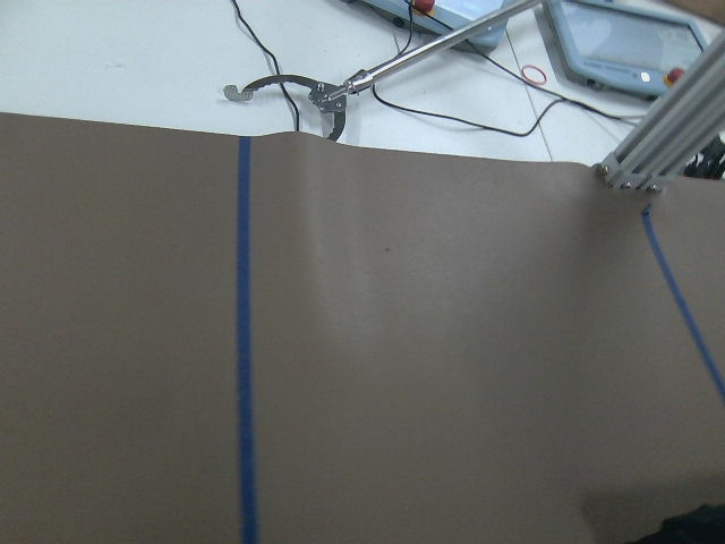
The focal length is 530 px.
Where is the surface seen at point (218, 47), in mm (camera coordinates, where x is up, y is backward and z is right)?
(310, -716, -197)

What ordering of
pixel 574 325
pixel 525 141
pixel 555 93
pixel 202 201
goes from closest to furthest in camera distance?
1. pixel 574 325
2. pixel 202 201
3. pixel 525 141
4. pixel 555 93

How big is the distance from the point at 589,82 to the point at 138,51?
24.84 inches

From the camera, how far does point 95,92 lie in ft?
2.08

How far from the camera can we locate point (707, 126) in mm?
440

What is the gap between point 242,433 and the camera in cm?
37.3

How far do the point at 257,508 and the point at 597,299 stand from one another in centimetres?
31.6

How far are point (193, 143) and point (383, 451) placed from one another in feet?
1.07

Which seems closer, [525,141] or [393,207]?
[393,207]

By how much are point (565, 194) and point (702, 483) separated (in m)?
0.26

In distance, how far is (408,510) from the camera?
14.06 inches

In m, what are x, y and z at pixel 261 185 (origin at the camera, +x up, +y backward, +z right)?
(0.082, -0.479, -0.093)

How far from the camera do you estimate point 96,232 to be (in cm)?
44.1

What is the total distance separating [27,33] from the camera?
648 millimetres

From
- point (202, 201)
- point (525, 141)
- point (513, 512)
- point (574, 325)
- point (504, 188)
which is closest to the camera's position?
point (513, 512)

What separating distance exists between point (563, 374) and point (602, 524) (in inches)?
4.21

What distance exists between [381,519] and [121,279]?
270 millimetres

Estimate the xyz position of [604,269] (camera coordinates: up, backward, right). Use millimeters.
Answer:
(5, -462, 212)

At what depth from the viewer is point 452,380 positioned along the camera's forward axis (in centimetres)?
40.4

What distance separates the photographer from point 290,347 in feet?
1.33

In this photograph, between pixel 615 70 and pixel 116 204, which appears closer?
pixel 116 204

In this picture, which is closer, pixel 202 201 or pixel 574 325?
pixel 574 325

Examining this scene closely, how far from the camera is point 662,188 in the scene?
510mm
